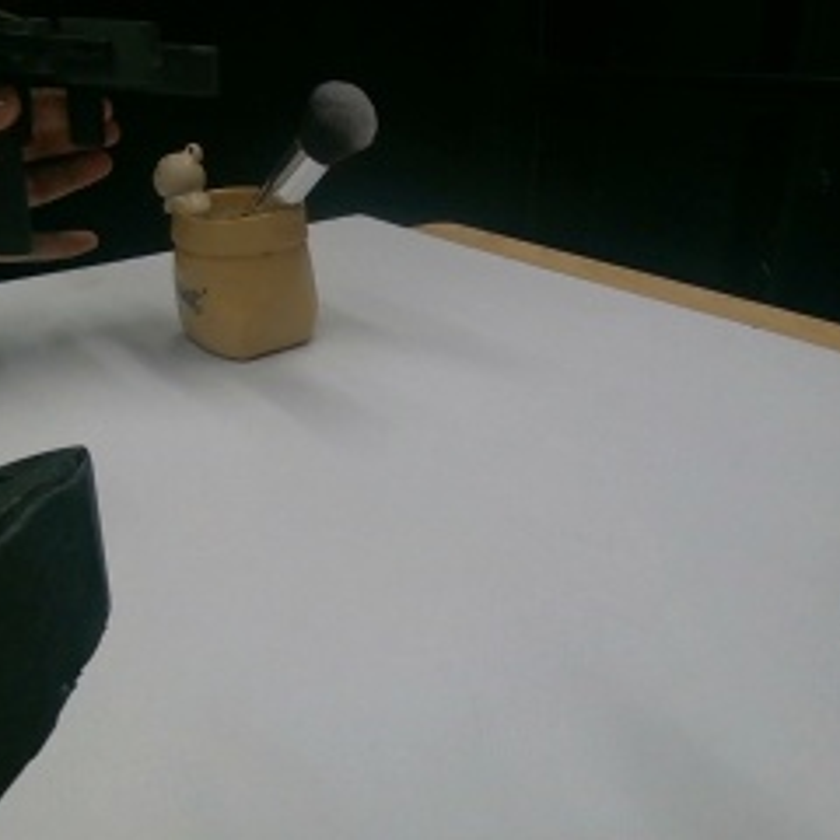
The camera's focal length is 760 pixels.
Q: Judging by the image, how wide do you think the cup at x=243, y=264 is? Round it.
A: 7 centimeters
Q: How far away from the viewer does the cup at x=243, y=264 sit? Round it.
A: 39 centimeters
